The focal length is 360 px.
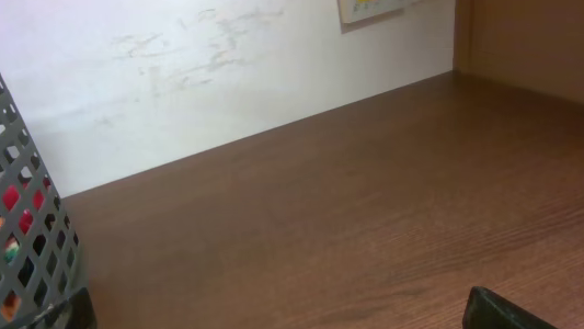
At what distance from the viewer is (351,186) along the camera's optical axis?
43.8cm

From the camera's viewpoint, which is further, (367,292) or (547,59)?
(547,59)

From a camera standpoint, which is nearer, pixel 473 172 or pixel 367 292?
pixel 367 292

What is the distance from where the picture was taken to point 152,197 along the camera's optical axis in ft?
1.68

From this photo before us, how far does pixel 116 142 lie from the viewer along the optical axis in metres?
0.57

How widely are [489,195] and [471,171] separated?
4.9cm

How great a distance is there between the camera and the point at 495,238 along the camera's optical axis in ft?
1.06

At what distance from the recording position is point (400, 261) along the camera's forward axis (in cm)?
32.1

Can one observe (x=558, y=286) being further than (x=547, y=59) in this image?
No

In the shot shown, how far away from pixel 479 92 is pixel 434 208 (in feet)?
1.09

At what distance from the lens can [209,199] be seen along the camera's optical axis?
47.9 cm

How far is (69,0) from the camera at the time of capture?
18.64 inches

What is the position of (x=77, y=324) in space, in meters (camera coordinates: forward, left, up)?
(0.077, 0.048, -0.036)

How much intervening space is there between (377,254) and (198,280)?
0.579 ft

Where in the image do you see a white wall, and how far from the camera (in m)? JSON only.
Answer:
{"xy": [209, 68], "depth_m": 0.569}

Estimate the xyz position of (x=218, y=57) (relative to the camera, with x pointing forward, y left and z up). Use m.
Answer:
(0.568, 0.117, 0.170)

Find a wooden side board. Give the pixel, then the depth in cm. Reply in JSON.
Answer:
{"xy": [549, 34], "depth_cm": 52.5}

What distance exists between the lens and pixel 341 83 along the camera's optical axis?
0.66 m

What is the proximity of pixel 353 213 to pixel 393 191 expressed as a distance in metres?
0.06
